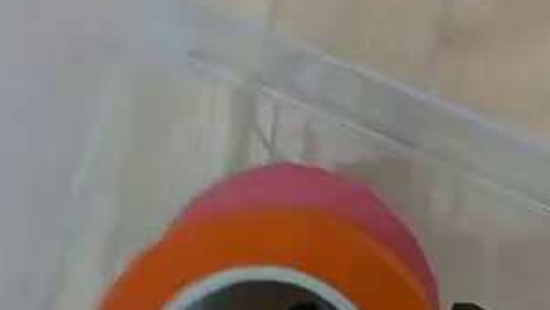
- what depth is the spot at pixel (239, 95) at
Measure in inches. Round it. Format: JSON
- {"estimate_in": 7}
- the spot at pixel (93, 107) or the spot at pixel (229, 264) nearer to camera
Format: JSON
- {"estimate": "spot at pixel (229, 264)"}
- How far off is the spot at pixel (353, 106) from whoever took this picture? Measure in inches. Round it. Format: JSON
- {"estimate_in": 7}
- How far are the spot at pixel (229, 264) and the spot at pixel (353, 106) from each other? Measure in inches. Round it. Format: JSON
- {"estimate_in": 3}
